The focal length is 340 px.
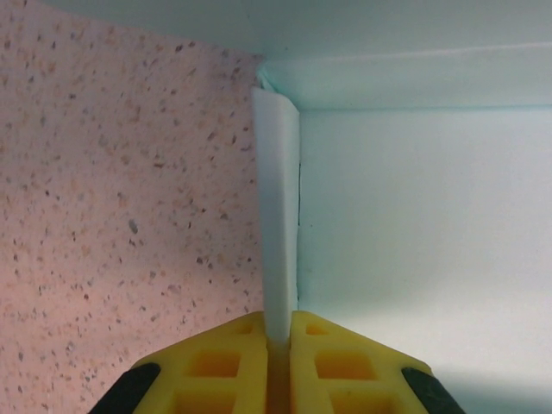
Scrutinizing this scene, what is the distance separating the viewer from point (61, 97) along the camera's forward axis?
0.413 ft

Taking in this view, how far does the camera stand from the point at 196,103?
0.113 metres

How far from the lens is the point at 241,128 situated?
110mm

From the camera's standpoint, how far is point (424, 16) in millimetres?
89

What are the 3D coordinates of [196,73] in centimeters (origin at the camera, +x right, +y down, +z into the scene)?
(-2.6, -4.4, 11.1)

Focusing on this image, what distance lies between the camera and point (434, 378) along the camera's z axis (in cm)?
5.9

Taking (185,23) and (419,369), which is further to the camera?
(185,23)

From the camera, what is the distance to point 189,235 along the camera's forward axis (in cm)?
12.2

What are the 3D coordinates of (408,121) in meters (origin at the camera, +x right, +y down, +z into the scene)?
(0.037, -0.024, 0.094)

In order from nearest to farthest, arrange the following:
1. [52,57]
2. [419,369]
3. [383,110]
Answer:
[419,369] < [383,110] < [52,57]

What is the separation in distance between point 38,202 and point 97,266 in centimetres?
3.7

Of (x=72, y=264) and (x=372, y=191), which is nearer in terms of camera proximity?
(x=372, y=191)

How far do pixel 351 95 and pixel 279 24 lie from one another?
0.030m

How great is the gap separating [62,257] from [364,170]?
0.127m

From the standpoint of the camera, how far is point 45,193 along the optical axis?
0.136 meters

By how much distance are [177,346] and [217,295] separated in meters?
0.054

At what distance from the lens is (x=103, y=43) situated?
11.7 cm
